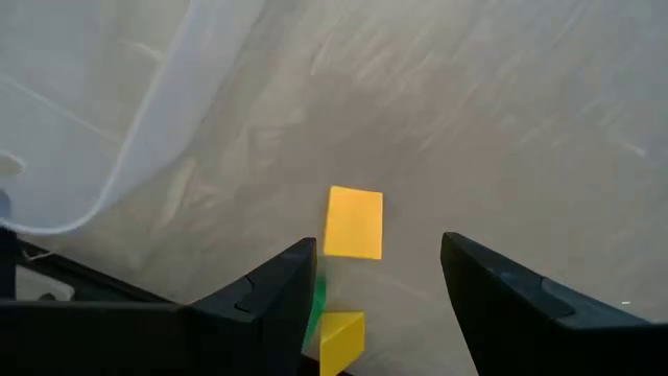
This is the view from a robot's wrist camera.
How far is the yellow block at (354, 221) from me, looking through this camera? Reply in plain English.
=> 177 millimetres, roughly.
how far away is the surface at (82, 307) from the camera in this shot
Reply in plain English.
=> It's roughly 35 millimetres from the lens.
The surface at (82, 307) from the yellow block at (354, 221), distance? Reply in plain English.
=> Around 147 millimetres, point to point.
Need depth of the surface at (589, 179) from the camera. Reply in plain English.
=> Its depth is about 199 millimetres.
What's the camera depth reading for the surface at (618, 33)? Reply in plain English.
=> It's about 178 millimetres away.
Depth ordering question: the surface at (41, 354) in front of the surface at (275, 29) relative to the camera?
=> Yes.
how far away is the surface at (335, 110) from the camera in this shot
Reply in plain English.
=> Estimated at 181 millimetres.
